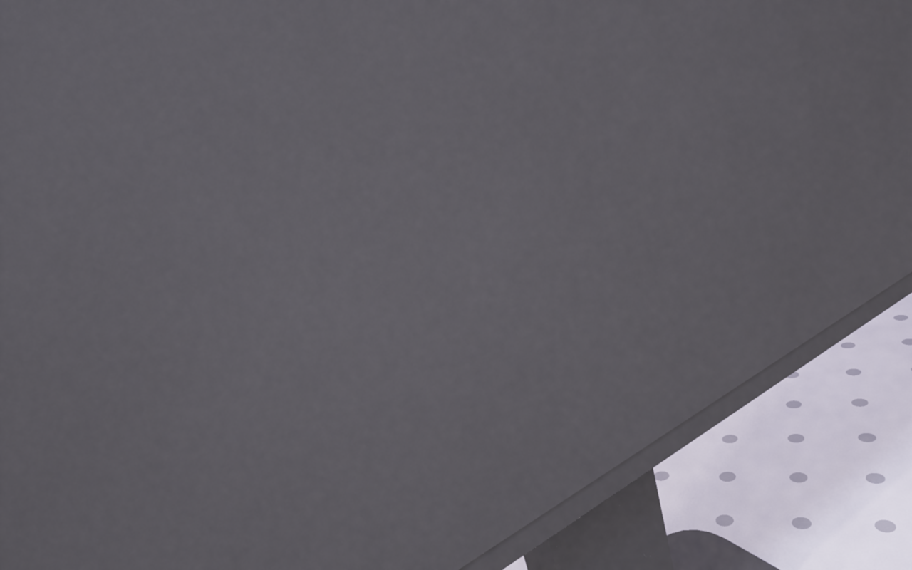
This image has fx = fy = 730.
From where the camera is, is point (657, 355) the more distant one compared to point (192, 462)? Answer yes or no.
Yes.
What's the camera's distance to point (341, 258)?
204 millimeters.
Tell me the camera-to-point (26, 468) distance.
173 millimeters.
